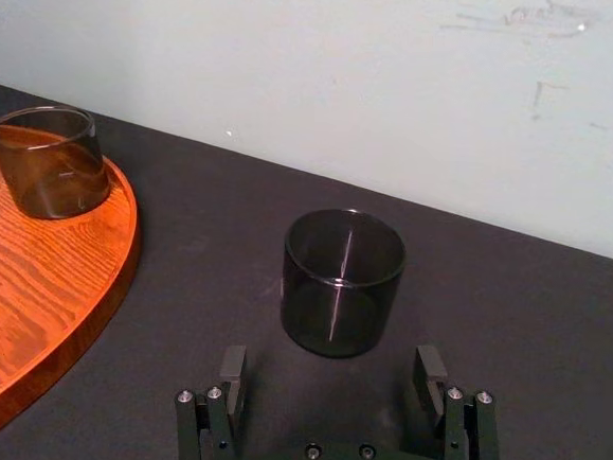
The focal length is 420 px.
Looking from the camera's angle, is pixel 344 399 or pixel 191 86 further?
pixel 191 86

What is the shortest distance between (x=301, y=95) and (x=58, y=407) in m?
0.293

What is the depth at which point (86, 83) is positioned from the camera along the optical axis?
0.463 meters

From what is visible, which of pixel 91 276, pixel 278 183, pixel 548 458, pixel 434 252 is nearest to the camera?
pixel 548 458

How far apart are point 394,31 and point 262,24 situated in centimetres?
11.3

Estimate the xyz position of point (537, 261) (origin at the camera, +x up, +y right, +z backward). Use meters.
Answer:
(-0.025, 0.183, -0.324)

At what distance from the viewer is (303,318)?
228 millimetres

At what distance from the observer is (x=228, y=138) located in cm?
43.1

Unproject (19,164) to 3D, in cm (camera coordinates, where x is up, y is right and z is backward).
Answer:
(4.4, -19.2, -28.1)

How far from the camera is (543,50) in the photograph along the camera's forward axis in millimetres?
287

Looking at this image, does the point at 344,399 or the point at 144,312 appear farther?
the point at 144,312

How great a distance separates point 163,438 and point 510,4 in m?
0.337

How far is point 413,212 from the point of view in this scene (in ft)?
1.196

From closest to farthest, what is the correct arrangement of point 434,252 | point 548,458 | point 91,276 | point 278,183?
point 548,458 < point 91,276 < point 434,252 < point 278,183

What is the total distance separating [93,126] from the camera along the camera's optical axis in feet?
0.999

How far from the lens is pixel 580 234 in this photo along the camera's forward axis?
0.345 m

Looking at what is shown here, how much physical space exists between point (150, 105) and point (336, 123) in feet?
0.678

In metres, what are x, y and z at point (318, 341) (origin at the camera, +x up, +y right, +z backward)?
(-0.062, 0.007, -0.231)

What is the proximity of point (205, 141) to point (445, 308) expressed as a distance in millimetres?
300

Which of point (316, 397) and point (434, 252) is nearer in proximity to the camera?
point (316, 397)

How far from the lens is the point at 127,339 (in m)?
0.238

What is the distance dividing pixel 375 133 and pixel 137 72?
9.98 inches

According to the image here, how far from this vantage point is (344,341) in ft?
0.746
